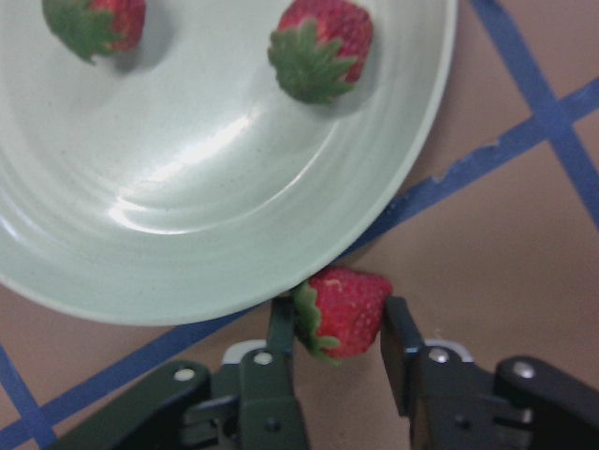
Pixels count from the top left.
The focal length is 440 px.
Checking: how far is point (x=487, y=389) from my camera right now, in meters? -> Approx. 0.107 meters
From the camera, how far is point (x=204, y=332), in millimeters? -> Approx. 173 millimeters
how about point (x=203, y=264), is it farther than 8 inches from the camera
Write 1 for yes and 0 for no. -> 0
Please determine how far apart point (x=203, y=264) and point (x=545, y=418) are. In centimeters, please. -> Approx. 11.2 centimeters
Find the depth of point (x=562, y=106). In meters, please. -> Approx. 0.157 meters
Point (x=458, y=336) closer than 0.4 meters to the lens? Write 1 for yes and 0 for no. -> 1
